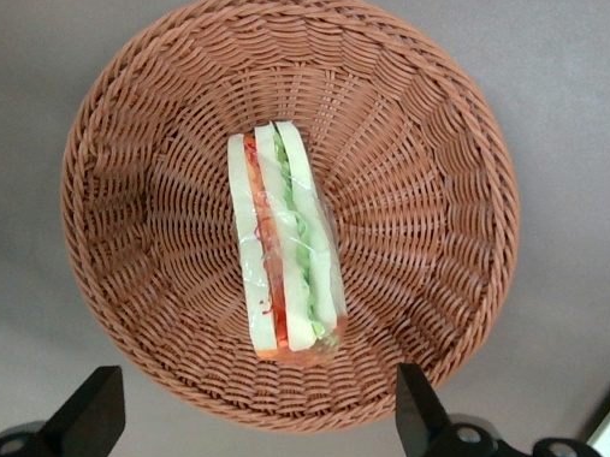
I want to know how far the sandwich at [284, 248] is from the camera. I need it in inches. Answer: 9.9in
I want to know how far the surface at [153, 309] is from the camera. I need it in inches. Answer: 13.9in
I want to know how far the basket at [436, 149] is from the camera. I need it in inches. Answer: 12.0in
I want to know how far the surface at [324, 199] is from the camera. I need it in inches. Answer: 11.8in
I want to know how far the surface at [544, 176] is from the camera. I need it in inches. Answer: 12.3in
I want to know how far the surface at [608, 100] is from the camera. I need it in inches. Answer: 11.5in
